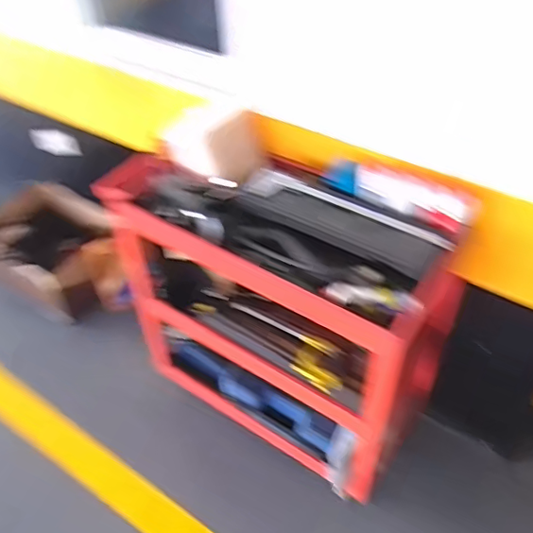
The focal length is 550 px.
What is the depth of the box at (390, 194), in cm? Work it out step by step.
Edge pixels: (330, 165), (470, 221)
Actual span ≈ 31.0 cm
Apparent span = sqrt((470 - 330)^2 + (221 - 165)^2) = 151 px
Depth = focal length * actual span / apparent span = 550 * 31.0 / 151 = 112.9 cm
